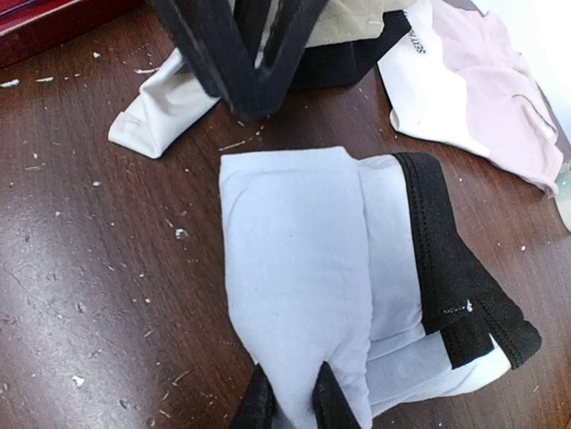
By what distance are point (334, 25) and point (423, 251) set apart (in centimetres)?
11.2

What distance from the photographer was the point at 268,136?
13.5cm

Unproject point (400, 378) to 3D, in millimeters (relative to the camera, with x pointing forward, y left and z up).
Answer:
(95, -41, -61)

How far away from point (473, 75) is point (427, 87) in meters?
0.074

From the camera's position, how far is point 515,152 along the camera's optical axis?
0.197 m

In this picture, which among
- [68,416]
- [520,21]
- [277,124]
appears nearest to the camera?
[68,416]

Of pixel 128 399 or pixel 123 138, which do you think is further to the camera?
pixel 123 138

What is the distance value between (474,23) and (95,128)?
0.381m

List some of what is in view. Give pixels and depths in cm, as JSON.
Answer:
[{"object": "underwear", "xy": [294, 250], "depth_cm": 9.0}]

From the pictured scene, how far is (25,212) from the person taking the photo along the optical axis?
9.0cm

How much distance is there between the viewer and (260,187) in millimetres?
99

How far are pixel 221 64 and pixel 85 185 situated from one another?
0.251ft

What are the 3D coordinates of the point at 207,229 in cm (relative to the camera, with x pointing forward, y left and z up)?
(11.3, 3.1, -0.6)

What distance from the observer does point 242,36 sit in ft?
0.258

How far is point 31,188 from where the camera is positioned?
0.306 feet

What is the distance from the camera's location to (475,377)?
10.2 cm

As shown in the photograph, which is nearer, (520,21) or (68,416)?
(68,416)

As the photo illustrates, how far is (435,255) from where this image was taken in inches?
4.09
